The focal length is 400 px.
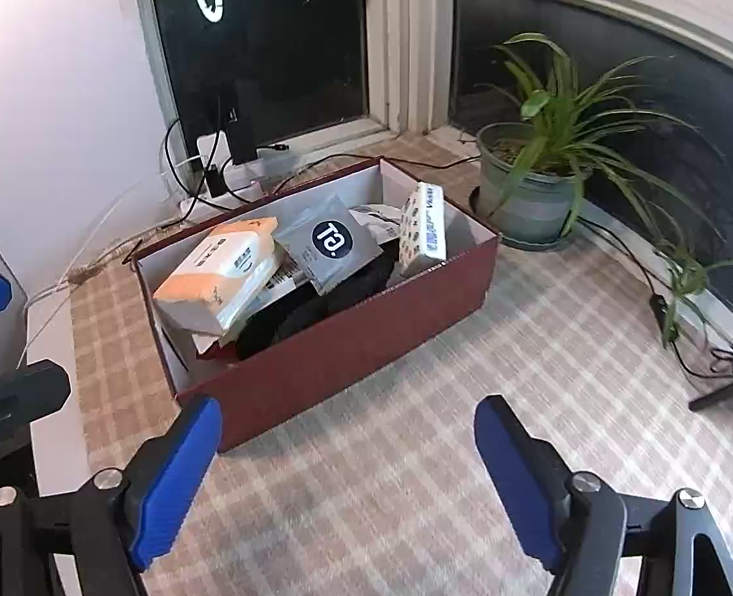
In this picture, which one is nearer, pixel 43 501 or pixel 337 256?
pixel 43 501

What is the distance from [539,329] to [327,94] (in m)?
0.539

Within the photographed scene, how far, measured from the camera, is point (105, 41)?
33.5 cm

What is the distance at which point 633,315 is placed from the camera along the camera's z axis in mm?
416

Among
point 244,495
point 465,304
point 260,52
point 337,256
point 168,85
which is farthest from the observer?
point 260,52

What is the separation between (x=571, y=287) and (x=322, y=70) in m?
0.535

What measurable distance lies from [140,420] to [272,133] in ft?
1.696

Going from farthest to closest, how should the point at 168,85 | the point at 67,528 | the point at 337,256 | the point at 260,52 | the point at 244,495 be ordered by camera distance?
1. the point at 260,52
2. the point at 168,85
3. the point at 337,256
4. the point at 244,495
5. the point at 67,528

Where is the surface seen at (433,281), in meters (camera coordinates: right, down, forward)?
(0.057, -0.014, 0.333)

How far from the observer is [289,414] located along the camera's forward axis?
1.112ft

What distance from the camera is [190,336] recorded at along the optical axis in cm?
37.7

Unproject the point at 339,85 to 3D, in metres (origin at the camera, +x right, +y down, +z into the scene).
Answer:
(-0.046, -0.389, 0.659)

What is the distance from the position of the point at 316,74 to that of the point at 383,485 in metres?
0.636

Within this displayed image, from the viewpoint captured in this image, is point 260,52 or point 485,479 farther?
point 260,52

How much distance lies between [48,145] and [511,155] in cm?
62.1

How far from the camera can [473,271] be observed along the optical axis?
366 millimetres

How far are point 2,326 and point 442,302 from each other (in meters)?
0.640

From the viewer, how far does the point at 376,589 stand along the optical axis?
24.2 cm

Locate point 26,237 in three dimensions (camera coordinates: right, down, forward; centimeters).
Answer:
(-47.9, -8.5, 40.8)

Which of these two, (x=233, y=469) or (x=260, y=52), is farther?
(x=260, y=52)

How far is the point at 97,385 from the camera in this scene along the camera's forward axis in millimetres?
361

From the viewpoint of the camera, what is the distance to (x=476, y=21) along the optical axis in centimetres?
53.4

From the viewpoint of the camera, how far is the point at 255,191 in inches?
22.00
